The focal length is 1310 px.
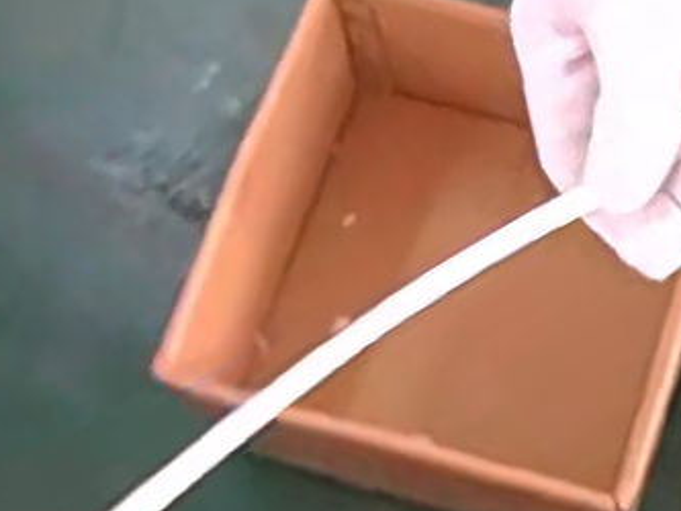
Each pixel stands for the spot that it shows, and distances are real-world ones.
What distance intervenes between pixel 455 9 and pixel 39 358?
434 millimetres

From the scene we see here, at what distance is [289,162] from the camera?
0.914 m

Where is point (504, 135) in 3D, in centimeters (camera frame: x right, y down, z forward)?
(12.8, -9.3, 101.7)

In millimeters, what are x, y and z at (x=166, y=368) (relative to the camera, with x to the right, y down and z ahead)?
(-108, 73, 871)

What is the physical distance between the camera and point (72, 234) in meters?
1.125

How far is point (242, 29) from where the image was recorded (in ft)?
3.764

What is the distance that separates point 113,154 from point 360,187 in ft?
0.710

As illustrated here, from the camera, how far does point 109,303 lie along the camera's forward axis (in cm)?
108.7

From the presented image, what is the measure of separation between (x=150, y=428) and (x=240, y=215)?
228mm

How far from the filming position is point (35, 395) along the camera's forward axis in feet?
3.509

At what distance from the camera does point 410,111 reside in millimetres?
1063

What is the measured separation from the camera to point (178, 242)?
3.580 feet

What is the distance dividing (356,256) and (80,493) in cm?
27.0

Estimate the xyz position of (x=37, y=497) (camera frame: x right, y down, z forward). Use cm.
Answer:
(-21.7, 17.9, 101.7)

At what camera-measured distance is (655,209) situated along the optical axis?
40.7cm

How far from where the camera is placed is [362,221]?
105.0 centimetres

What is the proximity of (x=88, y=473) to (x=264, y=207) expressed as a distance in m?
0.268
